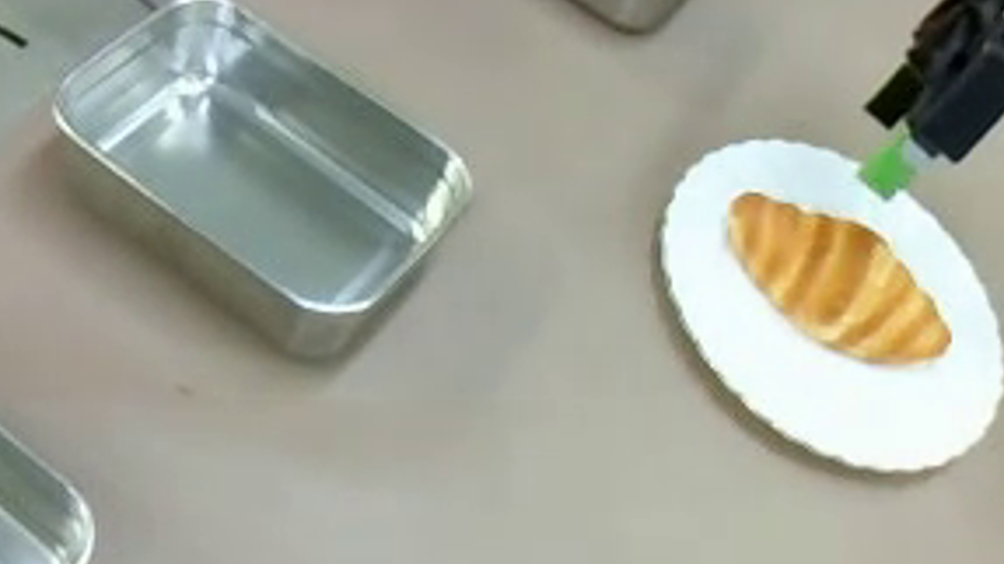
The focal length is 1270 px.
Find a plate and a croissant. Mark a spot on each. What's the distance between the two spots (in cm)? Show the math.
Plate: pixel (869, 415), depth ≈ 65.7 cm
Croissant: pixel (830, 274), depth ≈ 68.3 cm
Offset across the image ≈ 7.9 cm
Depth offset = 68.3 - 65.7 = 2.6 cm
Distance = √(offset across the image² + depth offset²) = √(7.9² + 2.6²) = 8.3 cm
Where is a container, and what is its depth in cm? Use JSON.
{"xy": [246, 166], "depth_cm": 64.3}
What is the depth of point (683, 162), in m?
0.742
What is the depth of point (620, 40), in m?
0.790
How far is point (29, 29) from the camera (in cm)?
180.4
